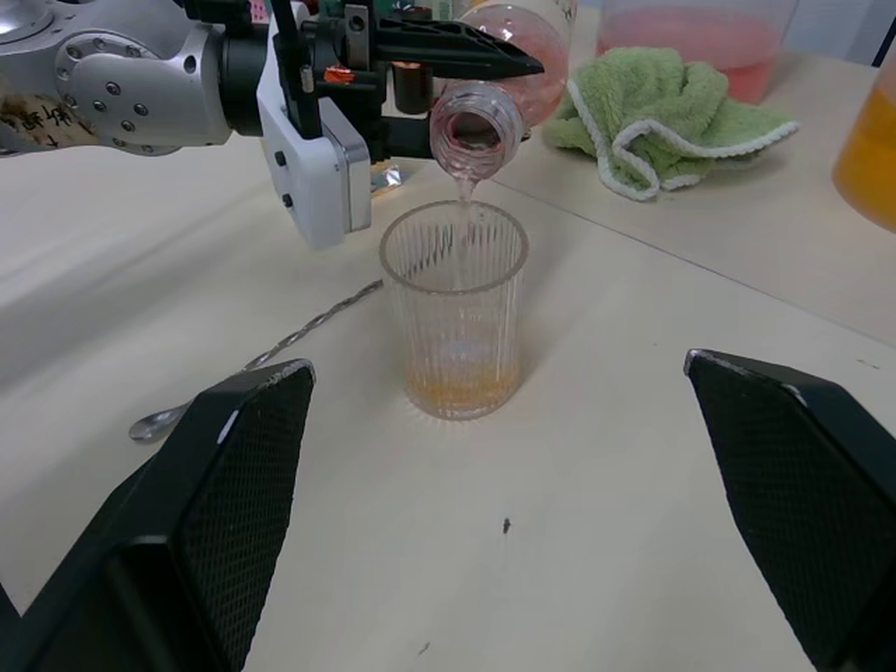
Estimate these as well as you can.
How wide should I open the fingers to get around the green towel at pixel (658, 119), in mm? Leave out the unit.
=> 137
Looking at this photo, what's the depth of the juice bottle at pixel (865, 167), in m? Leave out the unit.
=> 0.378
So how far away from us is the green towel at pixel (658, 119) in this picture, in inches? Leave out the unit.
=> 15.8
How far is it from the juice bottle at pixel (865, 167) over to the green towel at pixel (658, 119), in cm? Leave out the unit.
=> 14.5
